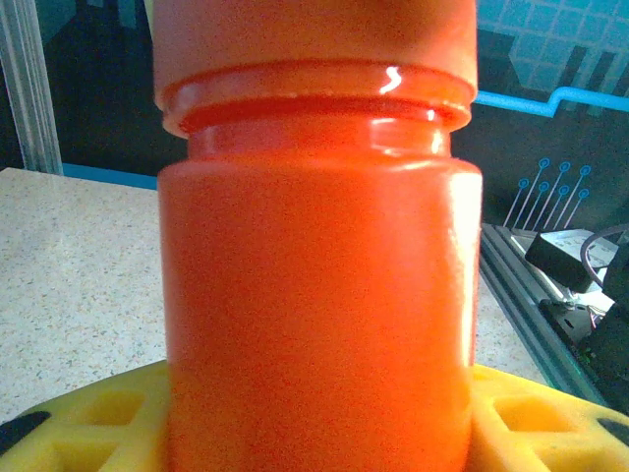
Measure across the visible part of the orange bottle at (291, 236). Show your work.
Actual size ≈ 4.8 cm
Opposite edges: (162, 236), (478, 236)
Size in the image = 478 - 162 = 316 px
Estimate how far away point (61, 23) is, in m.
0.53
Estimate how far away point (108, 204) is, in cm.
52.7
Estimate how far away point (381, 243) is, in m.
0.05
